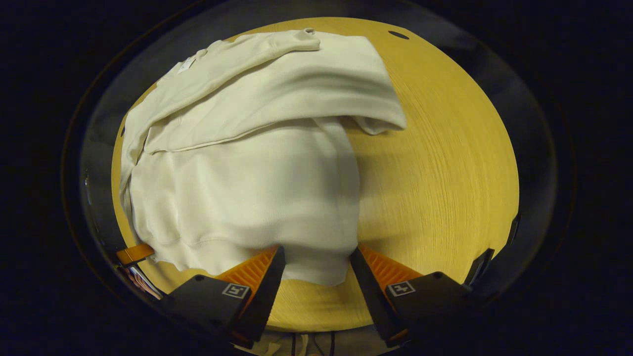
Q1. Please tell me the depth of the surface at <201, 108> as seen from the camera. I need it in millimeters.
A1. 140

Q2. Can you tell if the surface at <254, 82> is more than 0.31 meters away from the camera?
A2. No

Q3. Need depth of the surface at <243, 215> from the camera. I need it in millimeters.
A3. 128

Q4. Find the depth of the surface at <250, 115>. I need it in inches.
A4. 5.1

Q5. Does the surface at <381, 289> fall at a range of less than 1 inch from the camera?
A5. No

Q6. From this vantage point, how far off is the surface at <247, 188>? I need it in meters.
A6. 0.132

